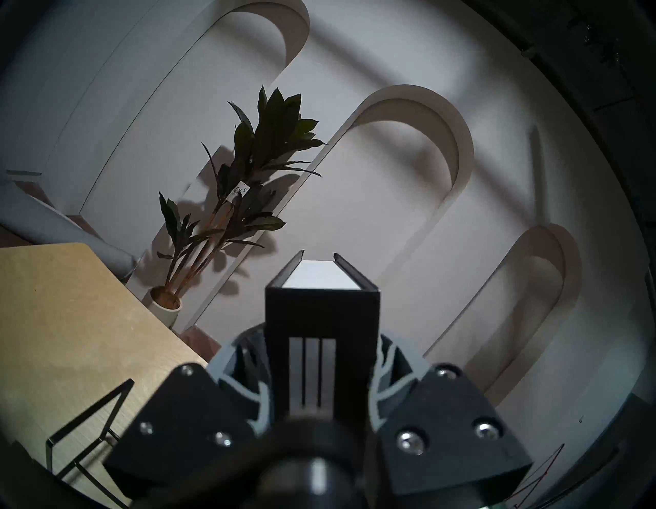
### Of the spot at (x=474, y=372) and the spot at (x=403, y=267), which sits deeper in the scene?
A) the spot at (x=403, y=267) B) the spot at (x=474, y=372)
B

### Tell me the distance from the camera to the spot at (x=169, y=290).
A) 1.39 m B) 0.78 m
A

### For this image, determine the depth of the spot at (x=179, y=324).
A) 1.54 m B) 0.52 m C) 2.67 m D) 0.89 m
A

